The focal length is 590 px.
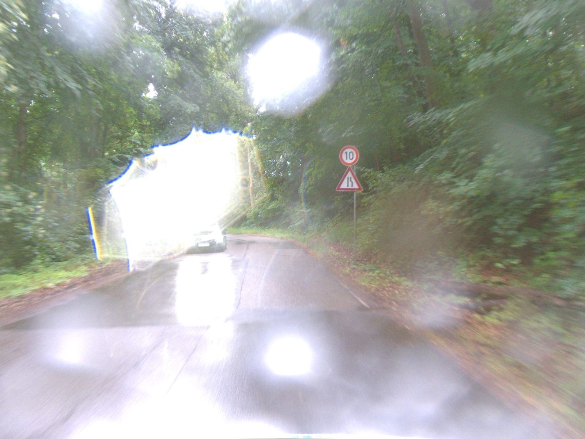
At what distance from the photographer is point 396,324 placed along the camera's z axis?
8460 millimetres

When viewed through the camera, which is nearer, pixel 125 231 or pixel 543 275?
pixel 543 275

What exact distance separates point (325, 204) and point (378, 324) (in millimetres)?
38586

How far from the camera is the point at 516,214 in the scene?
12.2m

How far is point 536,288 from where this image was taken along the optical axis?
1008 centimetres

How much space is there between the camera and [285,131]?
40770 mm

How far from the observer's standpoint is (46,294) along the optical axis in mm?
12121

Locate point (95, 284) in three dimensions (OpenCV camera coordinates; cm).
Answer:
(-467, 148, 1396)

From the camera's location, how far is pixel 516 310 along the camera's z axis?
33.9ft

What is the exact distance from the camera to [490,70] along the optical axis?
555 inches

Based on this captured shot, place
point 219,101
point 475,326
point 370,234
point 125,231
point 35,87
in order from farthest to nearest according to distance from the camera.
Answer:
point 219,101 > point 125,231 > point 370,234 > point 35,87 > point 475,326

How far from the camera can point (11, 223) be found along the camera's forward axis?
1642cm

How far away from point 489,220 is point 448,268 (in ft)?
5.17

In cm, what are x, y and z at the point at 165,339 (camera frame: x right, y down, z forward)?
(-160, 144, 742)

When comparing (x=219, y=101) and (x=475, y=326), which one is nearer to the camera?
(x=475, y=326)

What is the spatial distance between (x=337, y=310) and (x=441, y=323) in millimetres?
2017

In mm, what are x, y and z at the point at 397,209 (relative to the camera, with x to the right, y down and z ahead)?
(3874, -371, 21830)

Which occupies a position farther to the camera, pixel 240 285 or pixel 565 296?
pixel 240 285

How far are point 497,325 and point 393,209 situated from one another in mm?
12826

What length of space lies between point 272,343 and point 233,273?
8867 mm

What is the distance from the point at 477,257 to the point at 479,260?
0.45ft

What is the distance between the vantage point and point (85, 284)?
14.0m

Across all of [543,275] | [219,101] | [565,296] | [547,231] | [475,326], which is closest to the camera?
[475,326]
